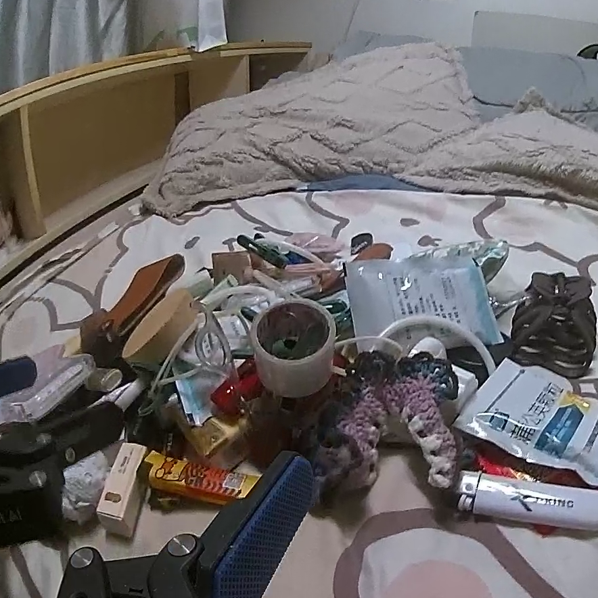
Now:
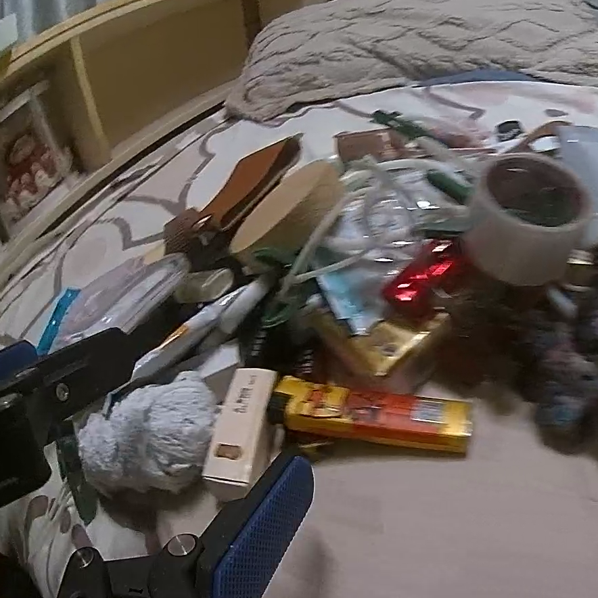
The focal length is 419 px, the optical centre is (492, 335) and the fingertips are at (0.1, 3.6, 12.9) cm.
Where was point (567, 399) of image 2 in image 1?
[318, 479]
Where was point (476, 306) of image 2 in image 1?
[264, 410]
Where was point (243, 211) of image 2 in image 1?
[134, 320]
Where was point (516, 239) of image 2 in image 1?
[275, 368]
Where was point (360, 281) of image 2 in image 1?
[201, 386]
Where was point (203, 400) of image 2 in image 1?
[99, 462]
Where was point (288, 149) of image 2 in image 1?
[173, 265]
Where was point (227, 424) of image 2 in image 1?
[113, 479]
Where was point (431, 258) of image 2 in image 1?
[238, 375]
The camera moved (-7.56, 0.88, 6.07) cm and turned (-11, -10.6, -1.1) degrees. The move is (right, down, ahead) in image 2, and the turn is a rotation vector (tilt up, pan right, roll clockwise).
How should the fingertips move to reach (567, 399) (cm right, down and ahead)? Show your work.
Match in image 1: (318, 479)
Lens distortion: too large to triangulate
Depth ≈ 13.9 cm
Right of the camera = (x - centre x) × depth / focal length = (567 - 492) × 13.9 / 419 = 2.5 cm
Down from the camera = (y - centre y) × depth / focal length = (399 - 335) × 13.9 / 419 = 2.1 cm
Offset = (right, down, depth) - fingertips = (2.5, 2.1, 13.9) - (0.1, 3.6, 12.9) = (2.4, -1.5, 1.0) cm
Is that point where the fingertips would close? maybe
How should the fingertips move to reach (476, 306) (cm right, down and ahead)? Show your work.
Match in image 1: (264, 410)
Lens distortion: too large to triangulate
Depth ≈ 15.6 cm
Right of the camera = (x - centre x) × depth / focal length = (476 - 492) × 15.6 / 419 = -0.6 cm
Down from the camera = (y - centre y) × depth / focal length = (306 - 335) × 15.6 / 419 = -1.1 cm
Offset = (right, down, depth) - fingertips = (-0.6, -1.1, 15.6) - (0.1, 3.6, 12.9) = (-0.7, -4.7, 2.7) cm
Is that point where the fingertips would close? no
